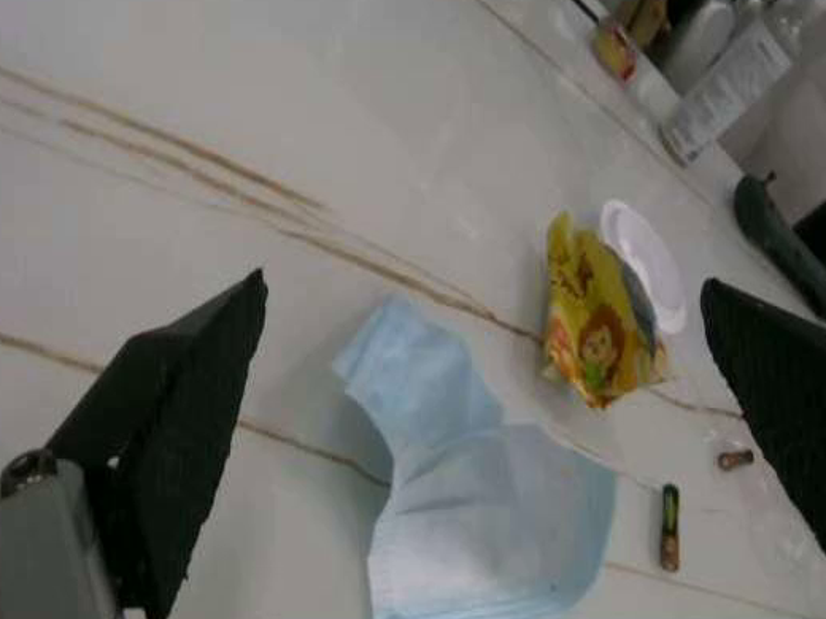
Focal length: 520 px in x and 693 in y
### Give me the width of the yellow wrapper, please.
2.3 inches.

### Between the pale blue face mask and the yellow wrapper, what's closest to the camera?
The pale blue face mask.

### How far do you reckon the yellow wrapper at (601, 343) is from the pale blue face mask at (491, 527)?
4.5 inches.

